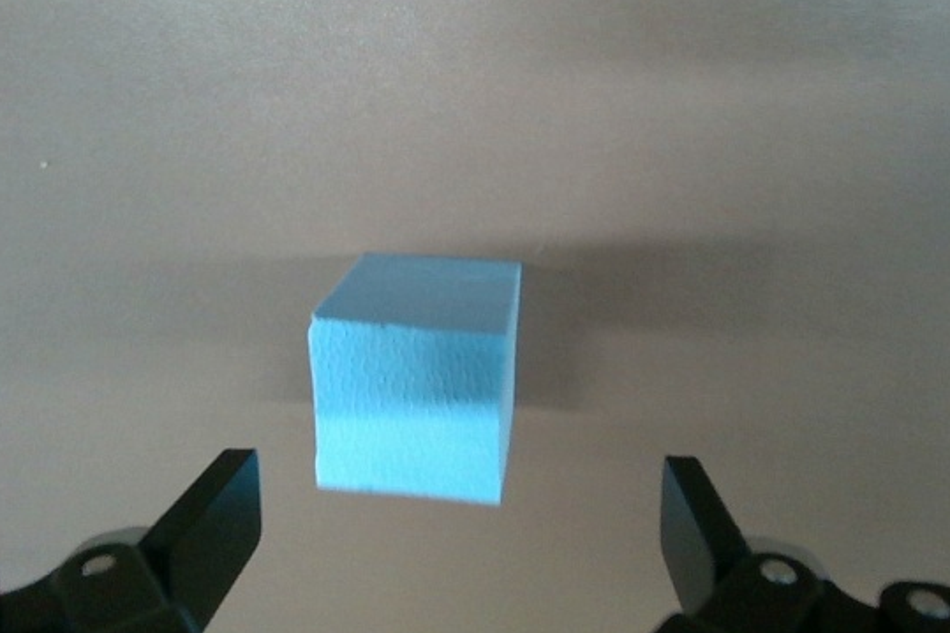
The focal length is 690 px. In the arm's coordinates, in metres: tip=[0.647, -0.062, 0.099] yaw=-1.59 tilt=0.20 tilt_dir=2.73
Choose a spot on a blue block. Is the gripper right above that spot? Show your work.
Blue block: pixel (413, 381)
Going straight down, the gripper lands at: (481, 401)
Error right in the image ≈ -0.020 m
Error up in the image ≈ 0.006 m
Image right, in the arm's axes = (cos(yaw), sin(yaw)) = (cos(-1.59), sin(-1.59)) = (-0.019, -1.000)
Image up, in the arm's axes = (-sin(yaw), cos(yaw)) = (1.000, -0.019)
Move = error right × image right + error up × image up = -0.020 × (-0.019, -1.000) + 0.006 × (1.000, -0.019) = (0.006, 0.020) m
Goal = tip + move = (0.647, -0.062) + (0.006, 0.020) = (0.653, -0.042) m
Length of the move = √(0.006² + 0.020²) = 0.021 m
Lined up (within 0.02 m)? 0.021 ≥ 0.02, so no
